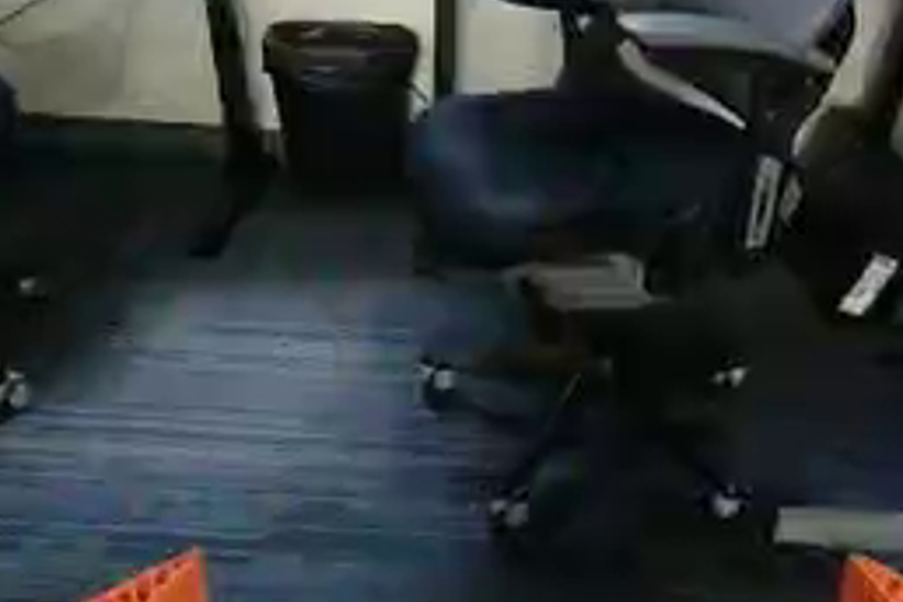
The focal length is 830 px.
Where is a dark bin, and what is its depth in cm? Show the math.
Location: (337, 71)
Edges: (341, 22), (341, 190)
Size in pixels = 190 - 22 = 168 px
Physical size ~ 41.5 cm
Depth = focal length * physical size / size in pixels = 830 * 41.5 / 168 = 205.0 cm
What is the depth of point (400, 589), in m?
1.245
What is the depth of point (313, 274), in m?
1.926
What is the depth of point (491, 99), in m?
1.349
